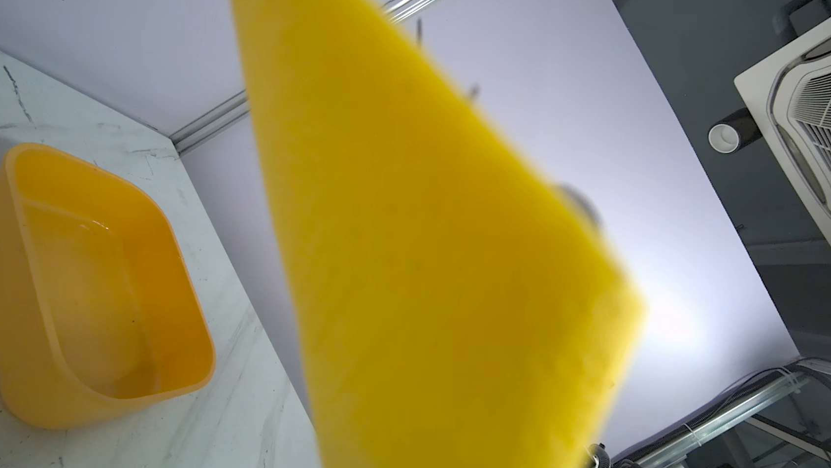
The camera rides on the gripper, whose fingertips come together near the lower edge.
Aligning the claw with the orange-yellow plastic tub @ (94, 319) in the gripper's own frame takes 32 centimetres left and 12 centimetres down.
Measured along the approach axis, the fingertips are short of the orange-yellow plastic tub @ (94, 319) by 22 centimetres.
